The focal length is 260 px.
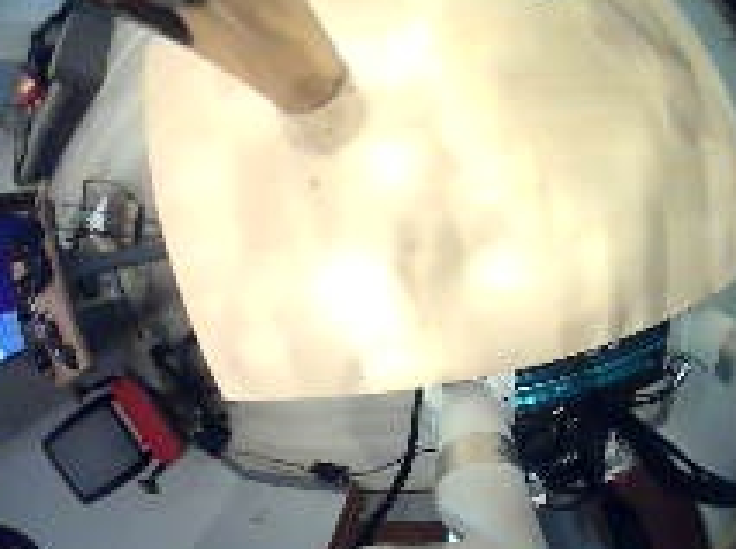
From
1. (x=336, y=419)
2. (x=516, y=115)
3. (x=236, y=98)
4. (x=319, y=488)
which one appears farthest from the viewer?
(x=319, y=488)

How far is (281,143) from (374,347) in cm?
29.2

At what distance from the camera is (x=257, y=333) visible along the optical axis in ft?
1.186

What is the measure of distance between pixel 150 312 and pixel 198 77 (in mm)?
1651

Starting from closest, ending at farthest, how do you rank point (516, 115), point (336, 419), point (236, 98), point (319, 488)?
point (516, 115), point (236, 98), point (336, 419), point (319, 488)

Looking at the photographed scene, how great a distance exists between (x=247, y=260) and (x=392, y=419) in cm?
114.2

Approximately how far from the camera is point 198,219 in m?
0.343

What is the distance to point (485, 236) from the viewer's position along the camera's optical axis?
28.0cm

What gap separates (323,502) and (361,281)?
65.78 inches

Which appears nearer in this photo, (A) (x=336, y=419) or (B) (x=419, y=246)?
(B) (x=419, y=246)

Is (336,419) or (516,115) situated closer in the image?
(516,115)

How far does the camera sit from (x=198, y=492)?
1168mm

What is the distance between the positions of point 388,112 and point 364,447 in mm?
1475

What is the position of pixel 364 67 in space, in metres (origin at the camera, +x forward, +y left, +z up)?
(0.264, 0.000, 0.253)

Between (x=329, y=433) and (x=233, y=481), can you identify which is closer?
(x=329, y=433)

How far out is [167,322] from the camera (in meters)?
1.313

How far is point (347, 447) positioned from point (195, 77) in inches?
63.18

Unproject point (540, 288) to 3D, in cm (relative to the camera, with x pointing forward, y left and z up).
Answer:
(27.7, -20.6, -1.5)

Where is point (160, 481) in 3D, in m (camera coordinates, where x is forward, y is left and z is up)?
(1.089, 1.395, -1.433)

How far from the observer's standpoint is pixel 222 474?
1.386m

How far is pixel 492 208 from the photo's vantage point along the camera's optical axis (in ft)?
0.895

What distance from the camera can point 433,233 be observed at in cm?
29.0

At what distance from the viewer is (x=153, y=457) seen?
0.925m
